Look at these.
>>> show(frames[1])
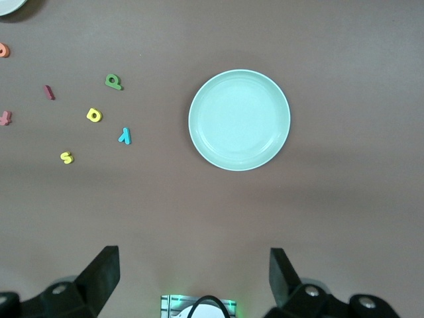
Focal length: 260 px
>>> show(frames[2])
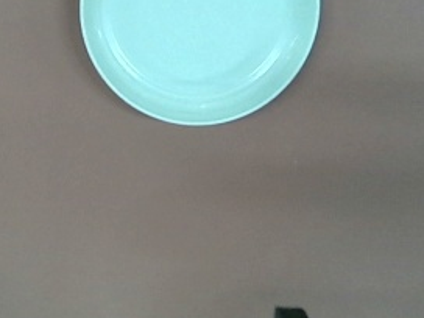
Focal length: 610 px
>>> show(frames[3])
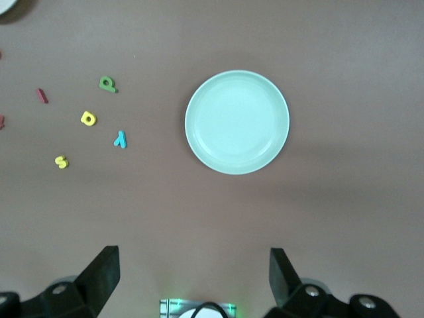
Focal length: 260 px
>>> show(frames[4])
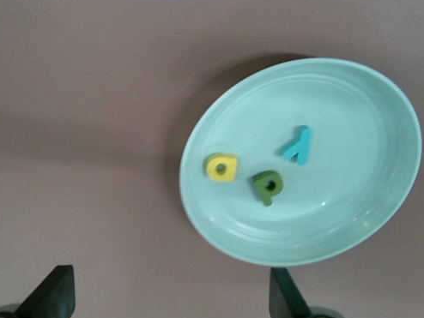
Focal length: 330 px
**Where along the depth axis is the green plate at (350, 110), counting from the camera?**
27.4 cm

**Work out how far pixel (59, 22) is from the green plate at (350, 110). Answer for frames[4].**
23.3 cm

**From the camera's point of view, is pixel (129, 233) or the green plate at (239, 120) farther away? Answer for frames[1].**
pixel (129, 233)

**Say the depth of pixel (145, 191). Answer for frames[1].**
57.8 cm

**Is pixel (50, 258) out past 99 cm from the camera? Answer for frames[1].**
no

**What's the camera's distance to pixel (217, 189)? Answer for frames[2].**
58.6 cm

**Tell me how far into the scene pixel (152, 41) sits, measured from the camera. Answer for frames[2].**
51.9 cm

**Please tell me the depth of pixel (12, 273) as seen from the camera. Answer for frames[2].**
60.5 cm

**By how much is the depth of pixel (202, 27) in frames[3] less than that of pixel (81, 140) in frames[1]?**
8.5 cm

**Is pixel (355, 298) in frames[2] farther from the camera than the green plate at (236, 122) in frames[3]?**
yes

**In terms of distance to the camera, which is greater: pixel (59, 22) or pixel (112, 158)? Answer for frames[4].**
pixel (112, 158)

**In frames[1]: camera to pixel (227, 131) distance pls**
52.8 cm

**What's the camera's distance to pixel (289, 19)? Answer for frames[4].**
24.2 cm

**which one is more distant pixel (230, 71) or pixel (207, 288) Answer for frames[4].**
pixel (207, 288)

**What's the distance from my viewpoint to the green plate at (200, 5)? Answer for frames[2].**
51.2 cm

